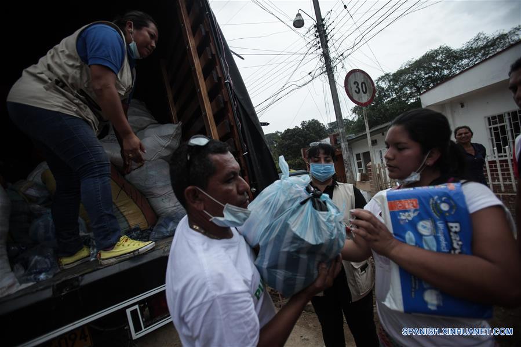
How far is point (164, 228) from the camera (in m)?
2.189
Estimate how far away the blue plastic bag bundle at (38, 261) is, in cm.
151.9
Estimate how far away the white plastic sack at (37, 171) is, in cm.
227.7
